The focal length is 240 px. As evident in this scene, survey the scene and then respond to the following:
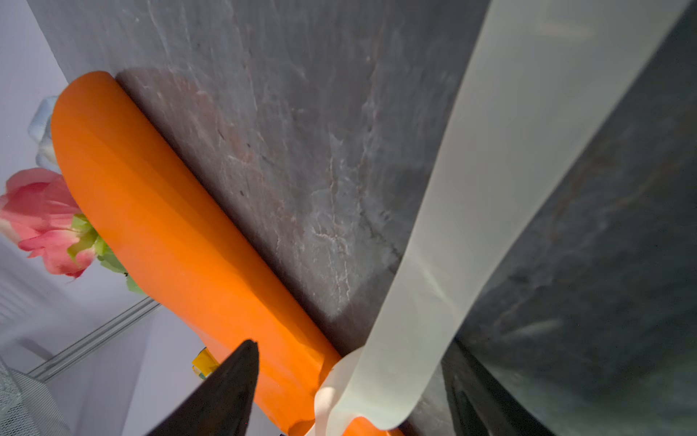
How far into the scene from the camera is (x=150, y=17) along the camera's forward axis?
0.405 feet

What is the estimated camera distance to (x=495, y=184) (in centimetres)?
5.9

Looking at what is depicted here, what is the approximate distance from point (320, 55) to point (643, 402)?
12.3cm

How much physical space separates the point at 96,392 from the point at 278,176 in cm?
88.4

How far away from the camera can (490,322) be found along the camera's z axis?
0.079m

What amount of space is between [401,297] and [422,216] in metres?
0.033

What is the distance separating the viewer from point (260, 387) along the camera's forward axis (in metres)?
0.209

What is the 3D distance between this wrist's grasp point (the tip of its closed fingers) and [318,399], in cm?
6.1

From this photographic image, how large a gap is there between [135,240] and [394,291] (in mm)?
184

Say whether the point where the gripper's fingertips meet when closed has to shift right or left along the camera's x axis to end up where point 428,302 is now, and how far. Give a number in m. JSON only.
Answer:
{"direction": "right", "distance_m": 0.029}

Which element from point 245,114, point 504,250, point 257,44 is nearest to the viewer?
point 504,250

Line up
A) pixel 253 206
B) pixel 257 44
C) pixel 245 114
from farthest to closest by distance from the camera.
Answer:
pixel 253 206 > pixel 245 114 > pixel 257 44

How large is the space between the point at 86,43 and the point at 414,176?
0.297m

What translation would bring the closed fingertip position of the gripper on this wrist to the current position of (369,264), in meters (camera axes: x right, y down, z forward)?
(0.008, -0.029, 0.010)

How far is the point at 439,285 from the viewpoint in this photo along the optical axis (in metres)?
0.083

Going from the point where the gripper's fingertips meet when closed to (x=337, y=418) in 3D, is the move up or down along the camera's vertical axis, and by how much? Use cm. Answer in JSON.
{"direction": "down", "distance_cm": 4.8}

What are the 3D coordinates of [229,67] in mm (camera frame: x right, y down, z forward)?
(-51, -56, 102)

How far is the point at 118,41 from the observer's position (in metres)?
0.161

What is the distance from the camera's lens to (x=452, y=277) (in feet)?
0.259

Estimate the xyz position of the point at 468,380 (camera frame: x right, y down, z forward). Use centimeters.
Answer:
(3.6, 4.9, 7.6)

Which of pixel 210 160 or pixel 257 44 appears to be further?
pixel 210 160

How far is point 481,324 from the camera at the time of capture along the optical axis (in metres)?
0.082

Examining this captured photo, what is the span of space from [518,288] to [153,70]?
0.211m

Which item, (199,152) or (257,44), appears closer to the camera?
(257,44)

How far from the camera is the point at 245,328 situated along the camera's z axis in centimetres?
16.1

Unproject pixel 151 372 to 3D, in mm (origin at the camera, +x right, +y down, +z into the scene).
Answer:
(-535, 404, 649)

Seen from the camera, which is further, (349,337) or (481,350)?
(349,337)
